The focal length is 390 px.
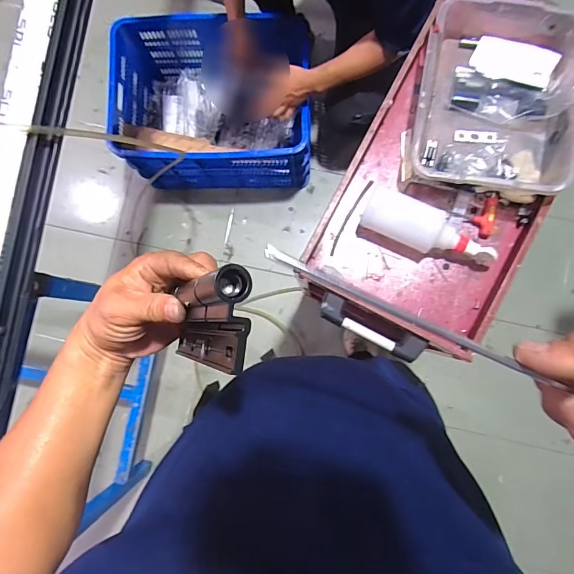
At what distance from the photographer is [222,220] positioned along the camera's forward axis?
57.11 inches

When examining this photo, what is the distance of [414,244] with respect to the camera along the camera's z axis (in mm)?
704

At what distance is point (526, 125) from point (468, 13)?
234 millimetres

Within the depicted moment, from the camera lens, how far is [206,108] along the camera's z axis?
1.384 metres

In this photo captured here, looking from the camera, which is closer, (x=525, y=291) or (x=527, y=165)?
(x=527, y=165)

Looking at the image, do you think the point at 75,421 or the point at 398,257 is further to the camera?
the point at 398,257

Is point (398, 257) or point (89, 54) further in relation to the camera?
point (89, 54)

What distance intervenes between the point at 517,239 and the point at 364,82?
2.036 feet

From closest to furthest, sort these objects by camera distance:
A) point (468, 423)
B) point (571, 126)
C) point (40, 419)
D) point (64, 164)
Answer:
point (40, 419) → point (571, 126) → point (468, 423) → point (64, 164)

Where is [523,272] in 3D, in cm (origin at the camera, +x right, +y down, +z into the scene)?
(92.6, -5.6, 152.3)

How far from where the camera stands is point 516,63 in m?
0.762

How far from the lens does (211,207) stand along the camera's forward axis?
1.452 metres

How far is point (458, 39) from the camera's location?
78.4cm

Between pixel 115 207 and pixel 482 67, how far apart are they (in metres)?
1.243

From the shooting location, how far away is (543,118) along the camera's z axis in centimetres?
73.0

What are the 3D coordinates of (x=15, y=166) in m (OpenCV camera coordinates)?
(-0.405, -0.180, 0.613)

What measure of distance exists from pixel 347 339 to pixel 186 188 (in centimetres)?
77.9

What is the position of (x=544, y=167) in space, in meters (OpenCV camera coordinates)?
(0.478, -0.221, 0.727)

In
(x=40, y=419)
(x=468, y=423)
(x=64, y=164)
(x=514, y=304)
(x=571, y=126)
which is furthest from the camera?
(x=514, y=304)

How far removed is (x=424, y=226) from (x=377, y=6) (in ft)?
2.174

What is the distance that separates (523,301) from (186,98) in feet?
4.741

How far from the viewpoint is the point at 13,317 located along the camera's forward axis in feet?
2.033

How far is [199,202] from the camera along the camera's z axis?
4.757 feet
